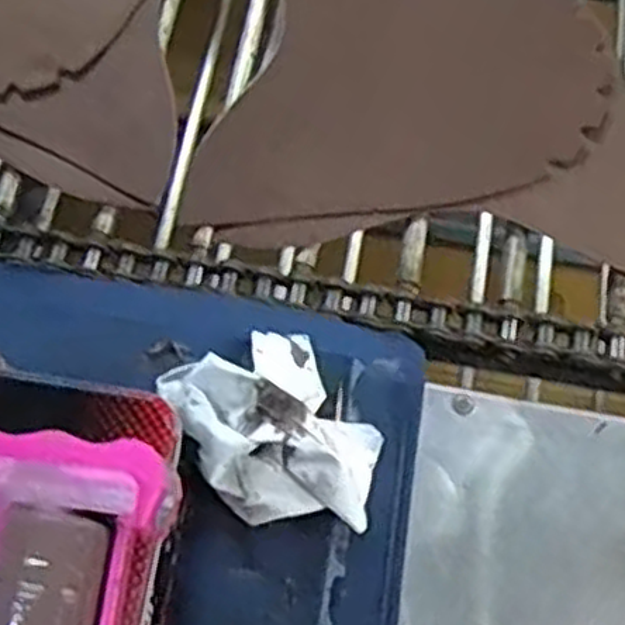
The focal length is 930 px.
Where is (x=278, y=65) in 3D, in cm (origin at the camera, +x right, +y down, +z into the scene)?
(-2.1, -14.8, 55.2)

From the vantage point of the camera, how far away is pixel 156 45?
0.545 metres

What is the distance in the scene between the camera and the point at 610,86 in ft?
1.794

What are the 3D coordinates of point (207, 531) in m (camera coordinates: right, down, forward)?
(-0.048, 0.099, 0.430)

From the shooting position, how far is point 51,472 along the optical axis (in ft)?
1.036

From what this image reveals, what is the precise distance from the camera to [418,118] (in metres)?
0.573

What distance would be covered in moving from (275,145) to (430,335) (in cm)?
14.9

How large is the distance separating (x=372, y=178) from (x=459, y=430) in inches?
7.03

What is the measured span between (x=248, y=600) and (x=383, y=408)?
11.0 centimetres

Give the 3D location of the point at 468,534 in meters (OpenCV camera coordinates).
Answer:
(0.073, 0.103, 0.444)

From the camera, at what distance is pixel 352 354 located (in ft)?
1.550

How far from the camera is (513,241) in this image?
0.519m

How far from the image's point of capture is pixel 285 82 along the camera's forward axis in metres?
0.548

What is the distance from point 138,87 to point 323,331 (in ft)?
0.587

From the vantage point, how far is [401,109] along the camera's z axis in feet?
1.876

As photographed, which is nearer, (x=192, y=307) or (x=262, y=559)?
(x=262, y=559)

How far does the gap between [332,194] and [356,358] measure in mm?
133

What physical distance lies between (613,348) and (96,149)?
302 mm

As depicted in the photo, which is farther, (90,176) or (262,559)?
(90,176)

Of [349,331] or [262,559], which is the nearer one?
[262,559]

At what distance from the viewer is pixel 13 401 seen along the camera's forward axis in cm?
36.7
